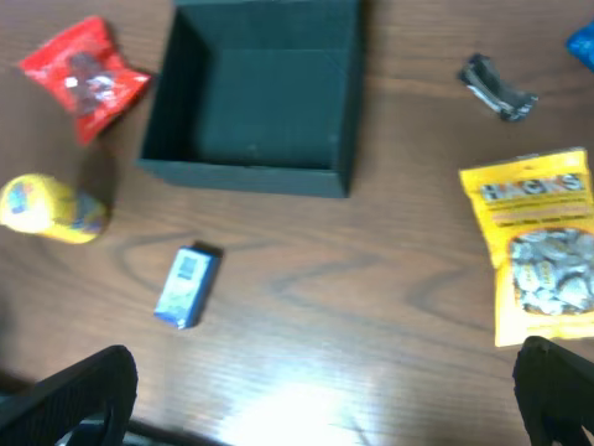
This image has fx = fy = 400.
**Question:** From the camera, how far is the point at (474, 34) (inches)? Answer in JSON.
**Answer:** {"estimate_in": 16.8}

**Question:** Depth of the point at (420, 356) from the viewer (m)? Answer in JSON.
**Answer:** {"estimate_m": 0.367}

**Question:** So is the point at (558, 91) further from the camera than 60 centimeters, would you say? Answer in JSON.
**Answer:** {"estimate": false}

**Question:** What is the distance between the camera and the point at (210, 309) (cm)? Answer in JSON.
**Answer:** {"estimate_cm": 42.5}

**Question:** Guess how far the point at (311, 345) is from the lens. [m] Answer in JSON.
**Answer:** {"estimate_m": 0.392}

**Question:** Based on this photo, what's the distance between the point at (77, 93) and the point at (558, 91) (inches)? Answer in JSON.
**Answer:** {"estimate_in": 21.4}

